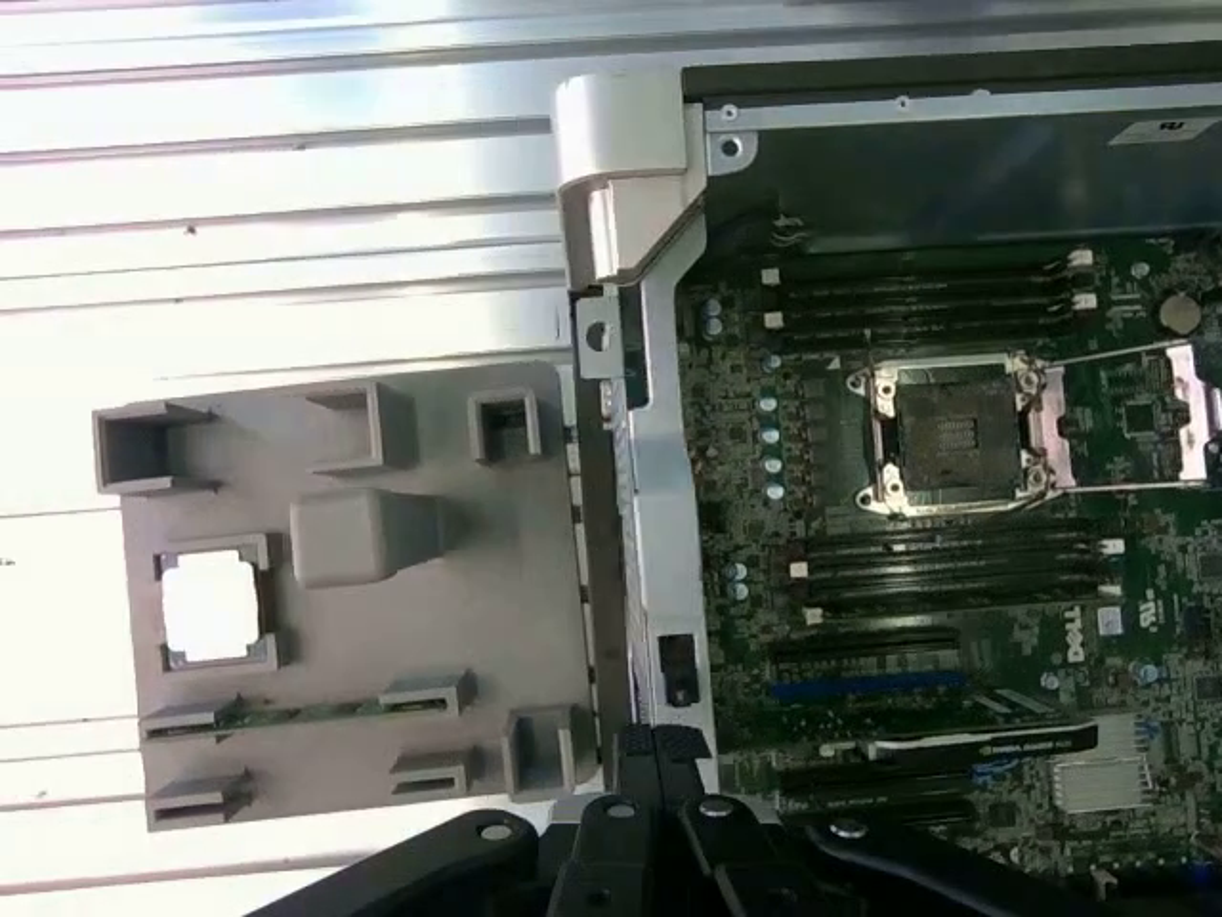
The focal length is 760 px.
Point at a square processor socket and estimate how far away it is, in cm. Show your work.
Location: (951, 444)
Endpoints: (871, 440), (1029, 430)
Apparent size = √((1029 - 871)² + (440 - 430)²) = 158 px
Physical size ≈ 7.7 cm
Distance from the camera = focal length · physical size / apparent size = 760 · 7.7 / 158 = 37.0 cm
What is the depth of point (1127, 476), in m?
0.365
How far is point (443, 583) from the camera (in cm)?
36.6
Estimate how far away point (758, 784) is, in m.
0.354
